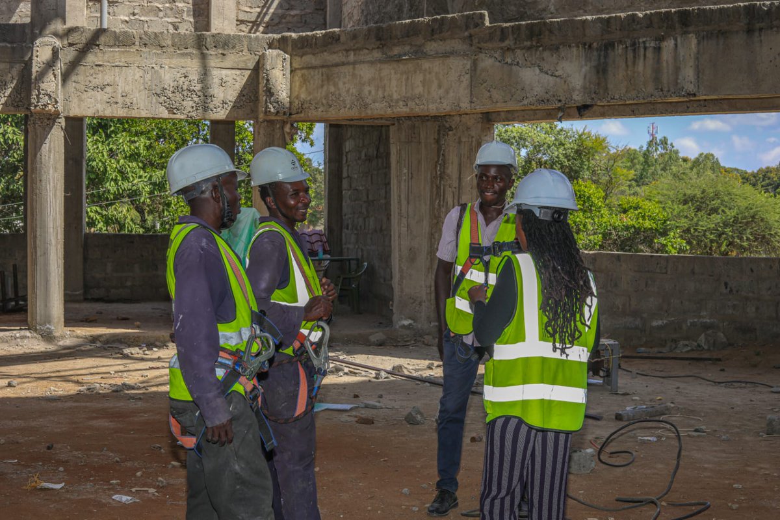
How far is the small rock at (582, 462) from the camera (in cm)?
542.2
